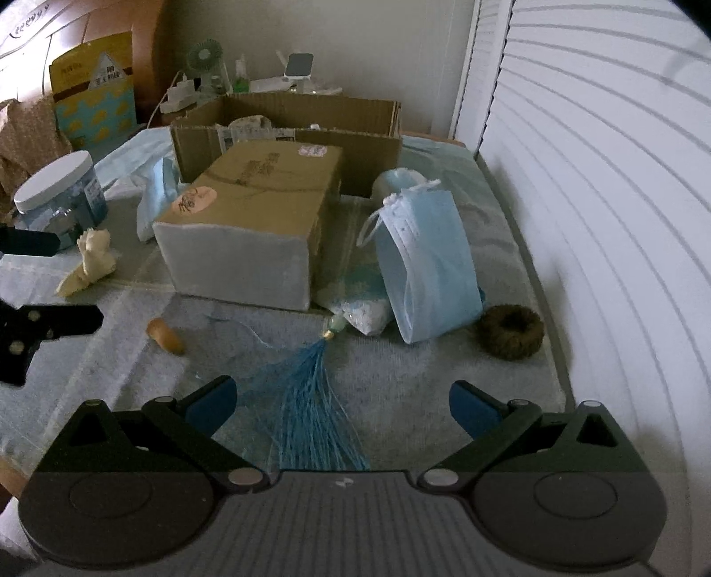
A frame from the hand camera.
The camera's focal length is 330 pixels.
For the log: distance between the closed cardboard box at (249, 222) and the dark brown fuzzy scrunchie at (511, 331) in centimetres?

16.6 centimeters

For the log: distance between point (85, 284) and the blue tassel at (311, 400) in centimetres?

20.5 centimeters

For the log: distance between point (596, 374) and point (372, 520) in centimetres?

19.3 centimeters

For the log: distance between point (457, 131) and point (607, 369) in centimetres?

83.3 centimeters

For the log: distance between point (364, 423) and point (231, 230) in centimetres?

12.0 centimeters

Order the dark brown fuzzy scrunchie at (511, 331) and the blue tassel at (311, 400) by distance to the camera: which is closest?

It looks like the blue tassel is nearer.

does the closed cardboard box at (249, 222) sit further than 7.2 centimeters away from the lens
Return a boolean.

True

